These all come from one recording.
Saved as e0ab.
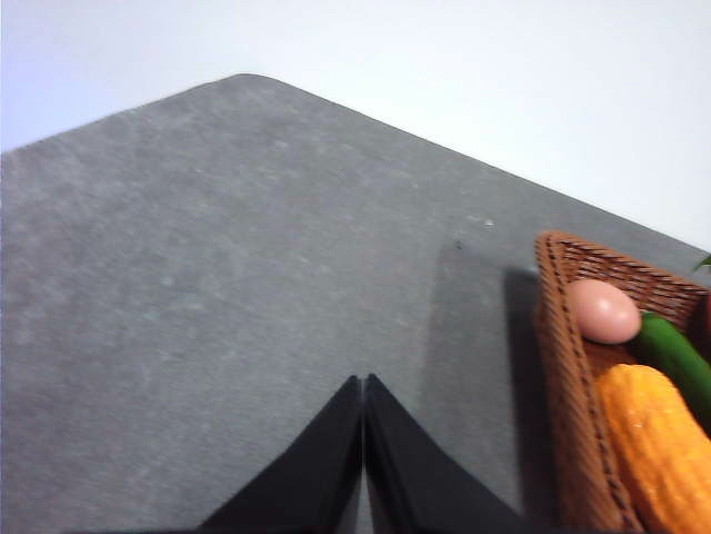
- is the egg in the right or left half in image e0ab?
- right
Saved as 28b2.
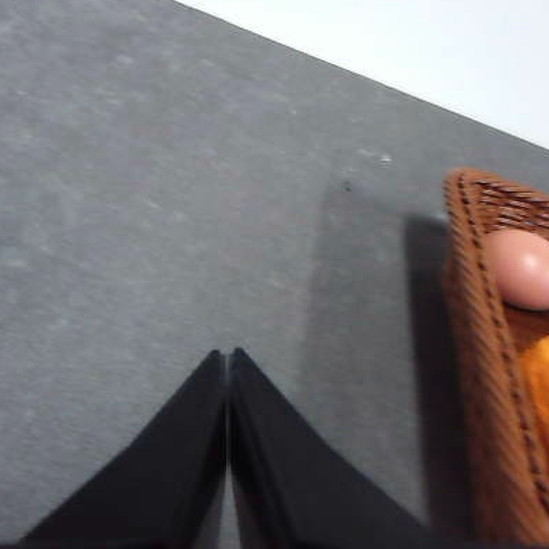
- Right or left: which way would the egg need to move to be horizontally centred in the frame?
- left
